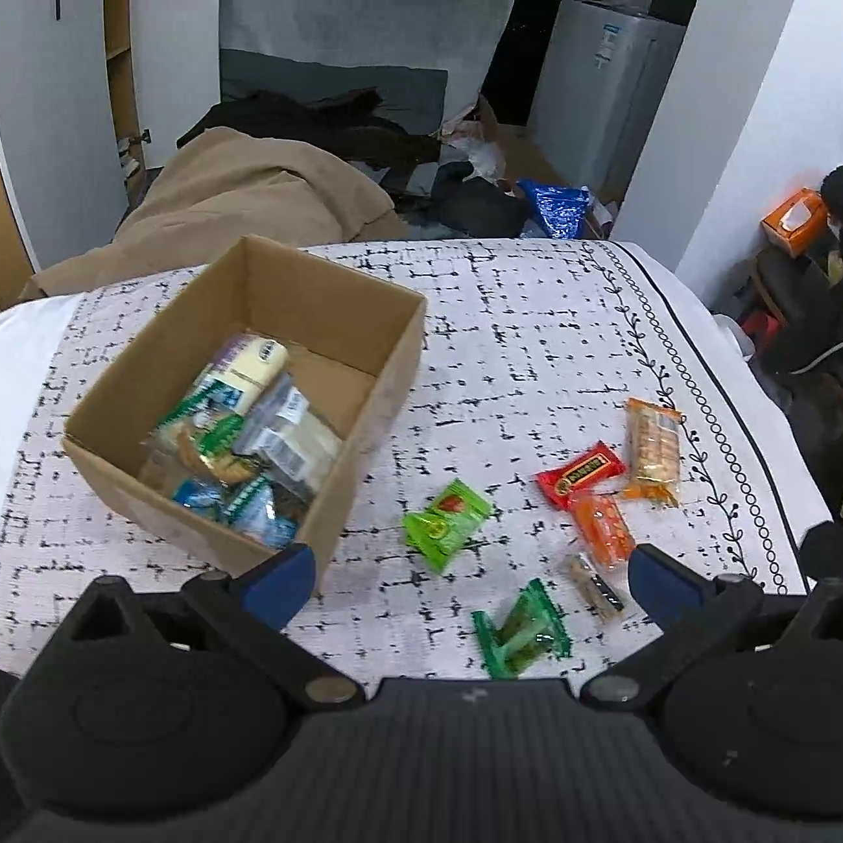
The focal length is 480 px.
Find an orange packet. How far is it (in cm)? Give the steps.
Pixel: (602, 527)
Edges: (581, 537), (622, 517)
Size in pixels = √((622 − 581)² + (537 − 517)²) = 46 px
True size ≈ 3.1 cm
Depth = focal length × true size ÷ size in pixels = 480 × 3.1 ÷ 46 = 32.3 cm
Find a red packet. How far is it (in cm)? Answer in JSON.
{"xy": [581, 474], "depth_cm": 33.8}
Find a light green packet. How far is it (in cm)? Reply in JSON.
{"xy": [446, 524], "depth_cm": 29.4}
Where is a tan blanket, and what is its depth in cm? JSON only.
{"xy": [244, 189], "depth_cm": 62.6}
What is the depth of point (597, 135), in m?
1.136
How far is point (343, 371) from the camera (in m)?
0.372
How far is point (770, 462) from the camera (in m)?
0.384
